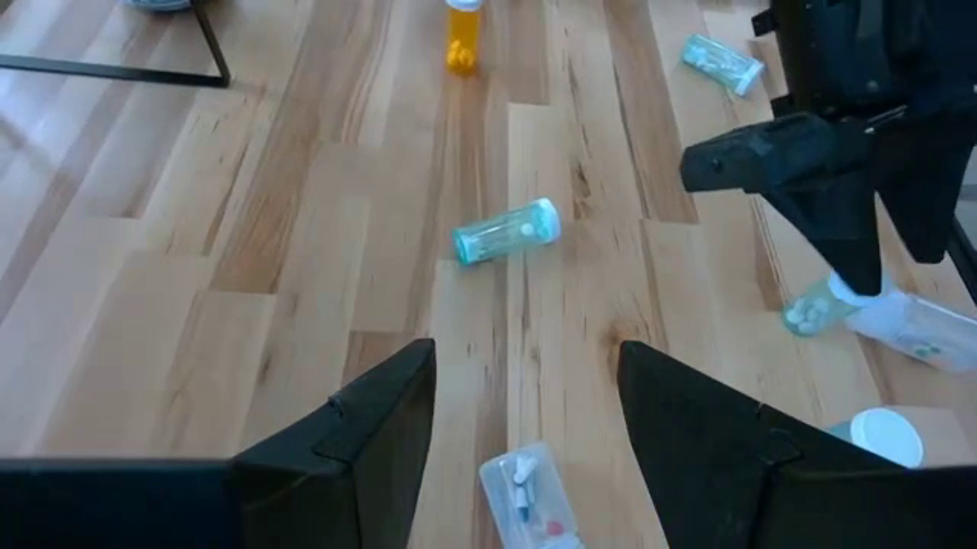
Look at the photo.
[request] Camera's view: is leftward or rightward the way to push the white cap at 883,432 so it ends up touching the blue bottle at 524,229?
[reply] Leftward.
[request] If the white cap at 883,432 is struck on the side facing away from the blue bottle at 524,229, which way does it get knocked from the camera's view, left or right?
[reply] Left.
